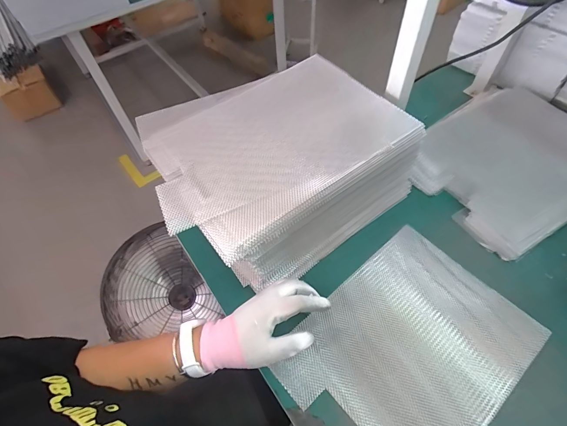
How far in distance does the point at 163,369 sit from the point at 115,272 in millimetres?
671

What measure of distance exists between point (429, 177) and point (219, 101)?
0.394m

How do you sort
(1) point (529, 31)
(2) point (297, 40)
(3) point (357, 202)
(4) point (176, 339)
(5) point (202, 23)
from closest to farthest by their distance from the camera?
(4) point (176, 339) < (3) point (357, 202) < (1) point (529, 31) < (2) point (297, 40) < (5) point (202, 23)

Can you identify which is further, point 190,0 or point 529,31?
point 190,0

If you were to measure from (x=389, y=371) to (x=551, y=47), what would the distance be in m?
0.695

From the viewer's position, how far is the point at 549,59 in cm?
64.9

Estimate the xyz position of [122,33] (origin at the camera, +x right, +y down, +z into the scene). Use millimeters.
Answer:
(-1184, -1319, 2351)

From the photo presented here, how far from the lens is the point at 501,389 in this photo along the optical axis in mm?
420

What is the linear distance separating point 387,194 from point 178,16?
2.463 metres

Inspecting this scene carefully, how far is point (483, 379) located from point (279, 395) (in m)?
0.276

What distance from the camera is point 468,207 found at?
54.2cm

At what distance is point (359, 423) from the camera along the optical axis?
41.4 cm

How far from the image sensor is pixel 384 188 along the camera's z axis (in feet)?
1.762

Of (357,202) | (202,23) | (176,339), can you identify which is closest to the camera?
(176,339)

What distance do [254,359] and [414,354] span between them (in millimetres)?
239

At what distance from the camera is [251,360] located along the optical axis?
14.92 inches

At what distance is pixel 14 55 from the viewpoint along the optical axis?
1.198 meters

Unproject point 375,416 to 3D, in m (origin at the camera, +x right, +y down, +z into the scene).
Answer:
(0.120, 0.266, 0.418)

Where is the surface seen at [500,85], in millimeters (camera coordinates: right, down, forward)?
(497, -291, 731)

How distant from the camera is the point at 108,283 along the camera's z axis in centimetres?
93.8

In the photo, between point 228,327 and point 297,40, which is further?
point 297,40

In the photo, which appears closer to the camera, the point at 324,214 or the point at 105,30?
the point at 324,214

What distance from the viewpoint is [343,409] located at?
0.422 meters
